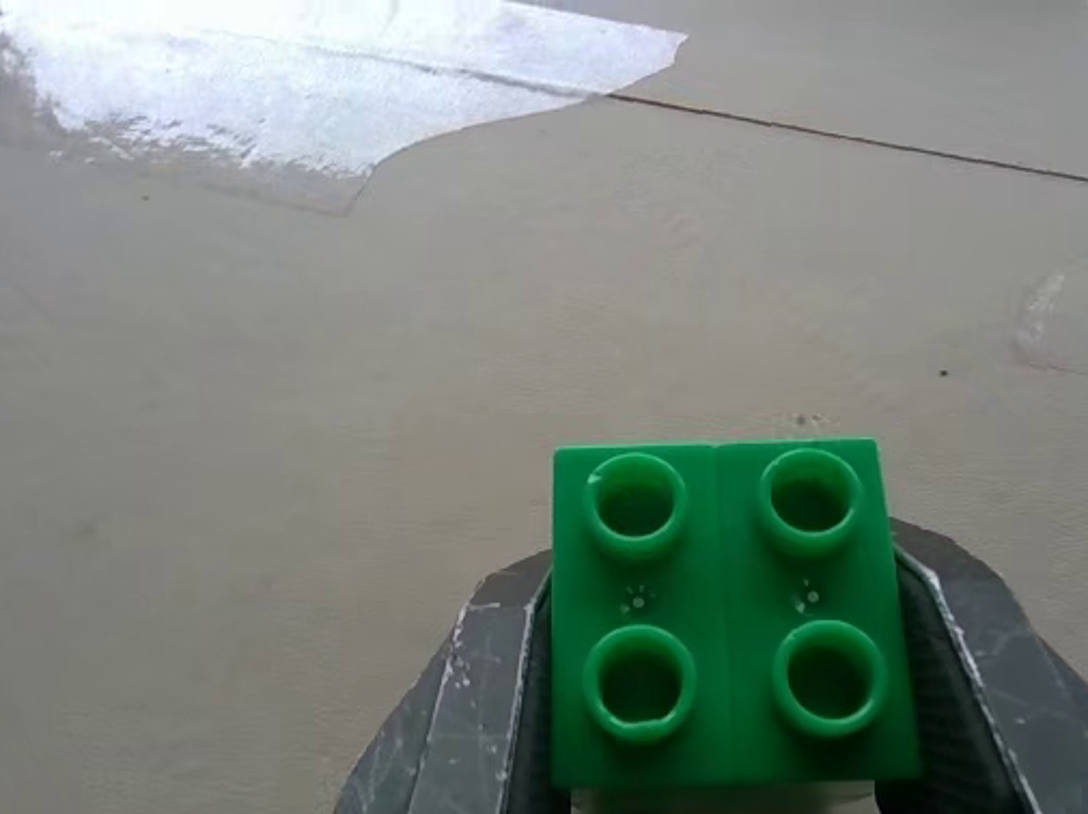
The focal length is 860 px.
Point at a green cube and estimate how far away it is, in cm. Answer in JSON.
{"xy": [731, 651], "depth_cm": 7.5}
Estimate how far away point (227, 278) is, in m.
0.146
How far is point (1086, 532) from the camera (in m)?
0.120
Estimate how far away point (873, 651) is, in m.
0.072
